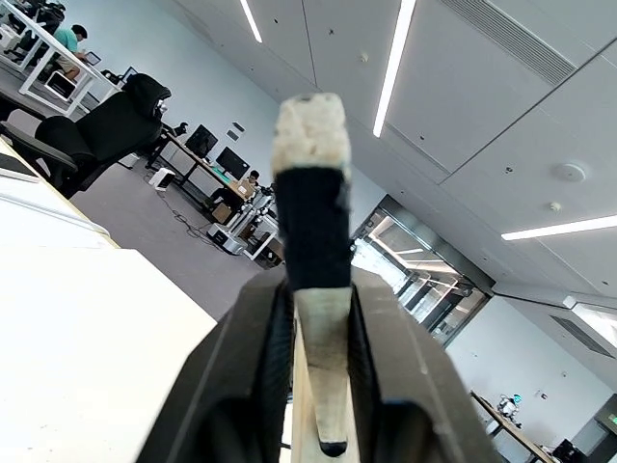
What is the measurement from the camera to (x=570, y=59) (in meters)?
1.702

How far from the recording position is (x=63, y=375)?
31.2 cm

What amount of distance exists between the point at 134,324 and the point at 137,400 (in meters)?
0.142

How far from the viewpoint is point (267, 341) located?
0.063 meters

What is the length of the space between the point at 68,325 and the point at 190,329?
20.1 centimetres

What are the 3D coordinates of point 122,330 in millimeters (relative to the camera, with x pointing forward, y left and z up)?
(431, 282, -114)

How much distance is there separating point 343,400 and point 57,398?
345 mm

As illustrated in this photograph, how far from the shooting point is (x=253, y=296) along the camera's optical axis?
0.076 metres

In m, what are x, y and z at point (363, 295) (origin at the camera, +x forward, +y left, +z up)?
(0.075, -0.013, -0.011)

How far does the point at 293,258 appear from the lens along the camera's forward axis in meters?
0.063

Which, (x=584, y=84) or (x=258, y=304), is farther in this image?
(x=584, y=84)

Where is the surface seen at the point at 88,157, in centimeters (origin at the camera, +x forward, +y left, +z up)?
(122.1, 94.6, 39.7)

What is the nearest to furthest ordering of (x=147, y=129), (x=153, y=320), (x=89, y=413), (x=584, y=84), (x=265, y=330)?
(x=265, y=330), (x=89, y=413), (x=153, y=320), (x=147, y=129), (x=584, y=84)

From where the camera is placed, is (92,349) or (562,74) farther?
(562,74)

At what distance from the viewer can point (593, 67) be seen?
1.643m

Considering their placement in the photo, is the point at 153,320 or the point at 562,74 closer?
the point at 153,320

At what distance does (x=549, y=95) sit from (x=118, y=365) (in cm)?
273.1

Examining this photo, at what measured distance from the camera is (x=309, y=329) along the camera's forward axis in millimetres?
74

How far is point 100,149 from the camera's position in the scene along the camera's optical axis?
126.9 centimetres

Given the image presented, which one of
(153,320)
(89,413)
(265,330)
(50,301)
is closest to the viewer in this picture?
(265,330)

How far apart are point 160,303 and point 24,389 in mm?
284

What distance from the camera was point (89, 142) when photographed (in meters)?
1.293

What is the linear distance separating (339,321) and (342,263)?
1.7 centimetres
